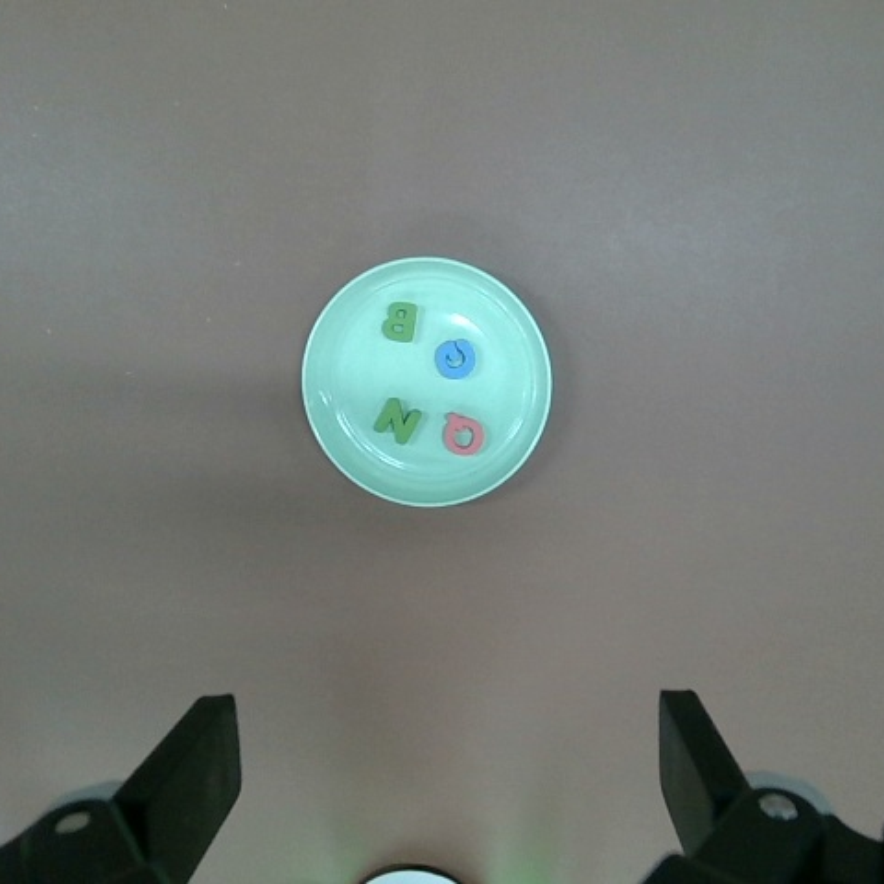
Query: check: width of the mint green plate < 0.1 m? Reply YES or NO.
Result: NO.
